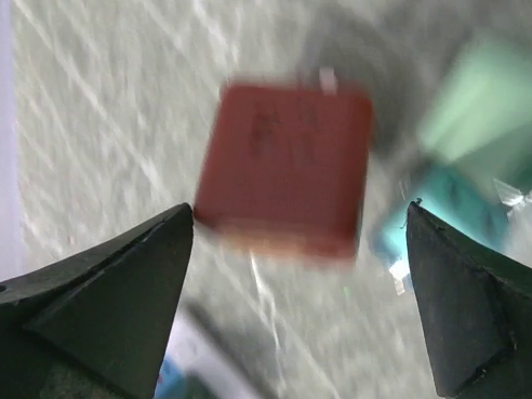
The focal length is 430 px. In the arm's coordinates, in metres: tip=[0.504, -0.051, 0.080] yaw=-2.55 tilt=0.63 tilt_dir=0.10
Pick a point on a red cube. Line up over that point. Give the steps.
Red cube: at (283, 176)
Spot straight below the gripper: (297, 216)
Offset right in the image: about -0.004 m
Offset up in the image: about 0.016 m
Image right, in the arm's axes = (cos(yaw), sin(yaw)) = (cos(-2.55), sin(-2.55)) = (-0.830, -0.558)
Image up, in the arm's axes = (-sin(yaw), cos(yaw)) = (0.558, -0.830)
Move = offset right * image right + offset up * image up = -0.004 * (-0.830, -0.558) + 0.016 * (0.558, -0.830) = (0.012, -0.011) m
Goal = tip + move = (0.504, -0.051) + (0.012, -0.011) = (0.516, -0.062) m
Length of the move = sqrt(0.012^2 + (-0.011)^2) = 0.016 m
Lined up before moving (within 0.02 m)? 0.016 < 0.02, so yes
